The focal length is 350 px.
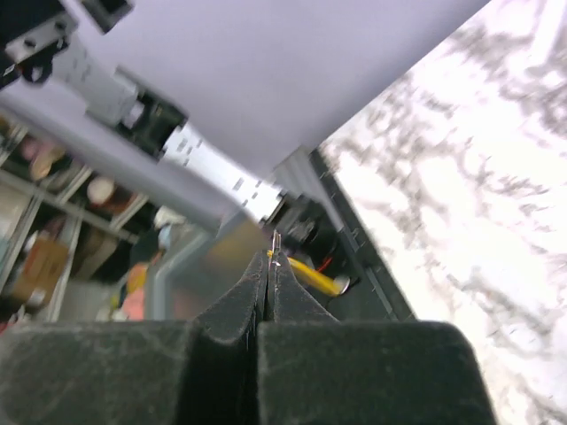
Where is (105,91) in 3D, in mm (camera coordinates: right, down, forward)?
(-232, -158, 444)

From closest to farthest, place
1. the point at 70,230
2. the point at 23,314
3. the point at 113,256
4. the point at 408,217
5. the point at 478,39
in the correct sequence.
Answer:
the point at 408,217, the point at 478,39, the point at 23,314, the point at 70,230, the point at 113,256

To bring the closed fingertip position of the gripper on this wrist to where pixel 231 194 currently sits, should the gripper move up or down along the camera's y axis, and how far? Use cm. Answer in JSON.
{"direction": "up", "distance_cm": 4.9}

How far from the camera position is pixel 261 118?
75.4cm

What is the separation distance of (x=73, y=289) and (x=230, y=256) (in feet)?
7.366

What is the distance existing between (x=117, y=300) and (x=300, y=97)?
85.16 inches

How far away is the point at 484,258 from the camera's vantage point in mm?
451

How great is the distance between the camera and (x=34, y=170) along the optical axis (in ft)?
6.768

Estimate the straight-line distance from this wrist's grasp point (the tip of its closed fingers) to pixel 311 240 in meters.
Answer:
0.417

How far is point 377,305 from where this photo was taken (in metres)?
0.516

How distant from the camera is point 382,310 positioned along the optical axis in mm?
509

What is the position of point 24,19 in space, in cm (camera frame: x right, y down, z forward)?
(-16.2, -12.1, 21.3)

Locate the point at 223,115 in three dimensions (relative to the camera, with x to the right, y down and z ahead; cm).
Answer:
(-13.0, -20.7, 72.7)

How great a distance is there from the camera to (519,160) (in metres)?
0.482

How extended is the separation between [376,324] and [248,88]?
2.377ft

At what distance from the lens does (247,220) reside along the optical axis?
82.5 cm

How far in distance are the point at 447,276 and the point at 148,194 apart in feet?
2.016

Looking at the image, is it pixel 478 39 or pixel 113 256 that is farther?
pixel 113 256

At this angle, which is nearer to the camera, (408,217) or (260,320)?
(260,320)

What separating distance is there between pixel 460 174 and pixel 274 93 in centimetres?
39.8

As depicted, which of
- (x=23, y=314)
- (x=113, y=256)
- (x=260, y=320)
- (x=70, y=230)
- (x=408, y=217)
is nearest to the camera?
(x=260, y=320)

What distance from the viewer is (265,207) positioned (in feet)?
1.693

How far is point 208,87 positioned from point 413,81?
1.335ft

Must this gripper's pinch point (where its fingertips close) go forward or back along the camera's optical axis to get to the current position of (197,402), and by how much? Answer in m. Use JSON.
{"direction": "back", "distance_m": 0.108}

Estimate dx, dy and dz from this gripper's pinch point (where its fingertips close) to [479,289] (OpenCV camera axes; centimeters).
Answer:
(25.2, 7.6, 28.8)

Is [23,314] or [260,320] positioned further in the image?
[23,314]

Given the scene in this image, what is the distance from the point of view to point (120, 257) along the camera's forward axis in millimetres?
2670
